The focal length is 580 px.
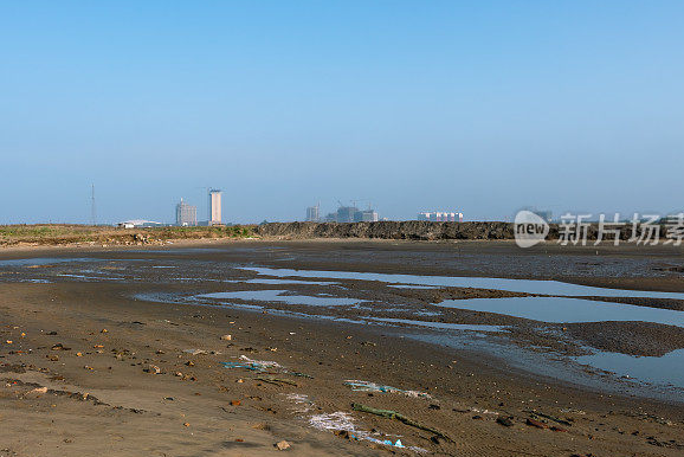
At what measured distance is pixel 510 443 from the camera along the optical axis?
6932 millimetres

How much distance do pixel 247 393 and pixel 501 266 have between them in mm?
29265

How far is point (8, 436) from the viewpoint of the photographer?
207 inches

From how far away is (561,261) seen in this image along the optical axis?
40.0 metres

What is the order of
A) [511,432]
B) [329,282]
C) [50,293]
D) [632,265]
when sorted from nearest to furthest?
[511,432] < [50,293] < [329,282] < [632,265]

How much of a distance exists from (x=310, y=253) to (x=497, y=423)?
41.7 metres

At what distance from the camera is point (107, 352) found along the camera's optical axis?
33.5 ft

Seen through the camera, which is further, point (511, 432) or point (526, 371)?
point (526, 371)

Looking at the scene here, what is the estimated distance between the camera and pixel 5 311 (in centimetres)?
1473

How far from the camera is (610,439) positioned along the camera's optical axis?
730 centimetres

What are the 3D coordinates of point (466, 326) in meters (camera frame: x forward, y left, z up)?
(15.36, -3.26, -2.57)

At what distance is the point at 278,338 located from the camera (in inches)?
508

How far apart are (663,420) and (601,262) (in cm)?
3286

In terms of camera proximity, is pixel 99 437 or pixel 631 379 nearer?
pixel 99 437

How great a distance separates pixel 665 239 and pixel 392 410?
2755 inches

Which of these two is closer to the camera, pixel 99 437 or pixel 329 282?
pixel 99 437

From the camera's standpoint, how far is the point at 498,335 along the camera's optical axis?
1417cm

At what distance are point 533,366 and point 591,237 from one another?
7116 centimetres

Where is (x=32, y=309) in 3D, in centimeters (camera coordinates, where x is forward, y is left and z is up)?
(1546, 861, -227)

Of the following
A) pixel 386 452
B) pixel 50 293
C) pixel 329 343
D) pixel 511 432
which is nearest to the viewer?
pixel 386 452

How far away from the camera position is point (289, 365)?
33.6ft

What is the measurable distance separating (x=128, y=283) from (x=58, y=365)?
52.1ft

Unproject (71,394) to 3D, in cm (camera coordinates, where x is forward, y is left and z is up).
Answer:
(707, 342, -211)
